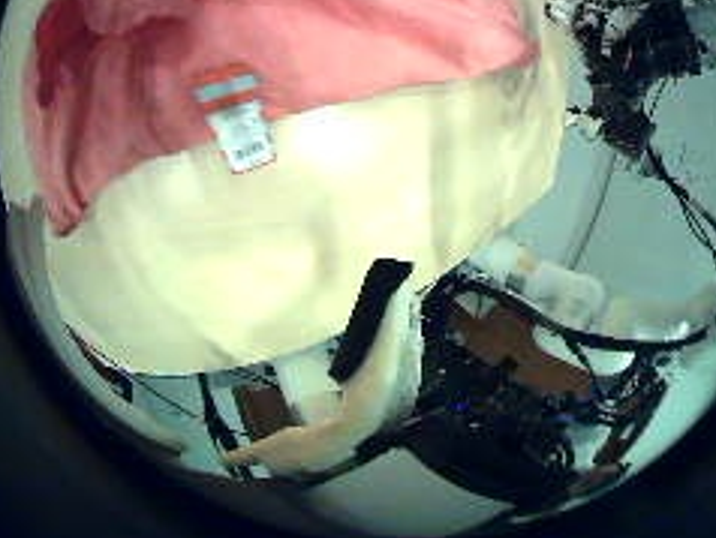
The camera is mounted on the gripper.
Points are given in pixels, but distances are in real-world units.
Input: Please compute the straight-line distance between pixel x=398, y=1 and pixel x=209, y=178. Round it. Use a full sentence.
Output: The 3D distance between pixel x=398, y=1 and pixel x=209, y=178 comes to 22 cm.
Input: Please compute the straight-line distance between pixel x=299, y=136 and pixel x=278, y=25. Round it. Use a full sentence.
Output: The 3D distance between pixel x=299, y=136 and pixel x=278, y=25 comes to 9 cm.
Input: Please compute the straight-line distance between pixel x=269, y=250 and pixel x=200, y=169. Round it. Use a full sentence.
Output: The 3D distance between pixel x=269, y=250 and pixel x=200, y=169 comes to 10 cm.
Input: Quick one: depth of pixel x=299, y=136? Round it. Use a full sentence.
Output: As far as I can tell, pixel x=299, y=136 is 17 cm from the camera.
Input: I'd like to know which is nearer the camera: pixel x=275, y=205 or pixel x=278, y=25. Use a full sentence.
Output: In the depth comparison of pixel x=275, y=205 and pixel x=278, y=25, the closer one is pixel x=278, y=25.
Input: What distance is pixel x=209, y=178 from the camera at? Round it. Use a full sentence.
Output: Pixel x=209, y=178 appears at a camera distance of 17 cm.
Input: Is distance camera to pixel x=269, y=250 smaller than 40 cm?
Output: Yep.
Input: Looking at this photo, what's the depth of pixel x=200, y=169? Round it. Use a full sentence.
Output: Looking through the camera, pixel x=200, y=169 is about 16 cm away.
